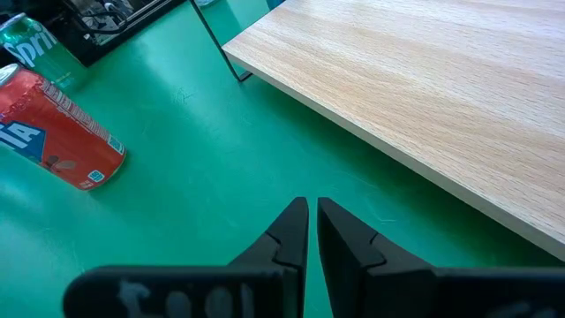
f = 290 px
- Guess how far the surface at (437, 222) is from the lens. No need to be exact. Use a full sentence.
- The surface at (437, 222) lies at roughly 17 centimetres from the camera.
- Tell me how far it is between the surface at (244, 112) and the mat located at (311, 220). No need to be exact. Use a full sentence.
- The estimated distance from the mat located at (311, 220) to the surface at (244, 112) is 23 centimetres.
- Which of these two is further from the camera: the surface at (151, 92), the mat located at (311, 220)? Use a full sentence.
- Given the surface at (151, 92) and the mat located at (311, 220), the farther one from the lens is the surface at (151, 92).
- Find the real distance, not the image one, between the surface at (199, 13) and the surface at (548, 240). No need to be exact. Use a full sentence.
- The segment joining the surface at (199, 13) and the surface at (548, 240) has a length of 31 centimetres.
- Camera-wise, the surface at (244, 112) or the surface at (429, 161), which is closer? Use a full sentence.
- Between the surface at (244, 112) and the surface at (429, 161), the one closer to the camera is the surface at (429, 161).
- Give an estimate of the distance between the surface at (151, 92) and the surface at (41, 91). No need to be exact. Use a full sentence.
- distance from the surface at (151, 92) to the surface at (41, 91) is roughly 17 centimetres
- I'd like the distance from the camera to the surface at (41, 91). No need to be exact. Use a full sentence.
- The surface at (41, 91) appears at a camera distance of 24 centimetres.
